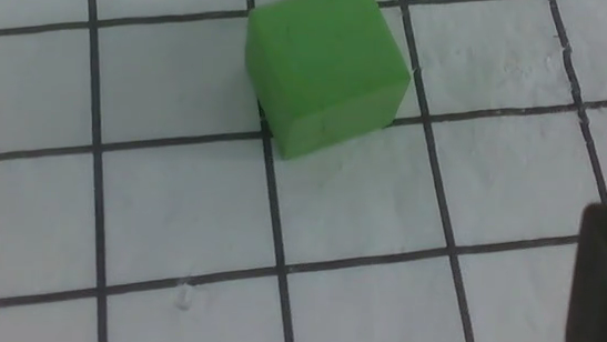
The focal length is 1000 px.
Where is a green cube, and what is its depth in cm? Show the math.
Location: (327, 69)
Endpoints: (255, 89), (394, 42)
Apparent size = √((394 − 255)² + (89 − 42)²) = 147 px
Real size ≈ 4.2 cm
Depth = focal length × real size / apparent size = 1000 × 4.2 / 147 = 28.6 cm
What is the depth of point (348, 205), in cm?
29.0
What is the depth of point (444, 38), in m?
0.319
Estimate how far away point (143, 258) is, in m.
0.277
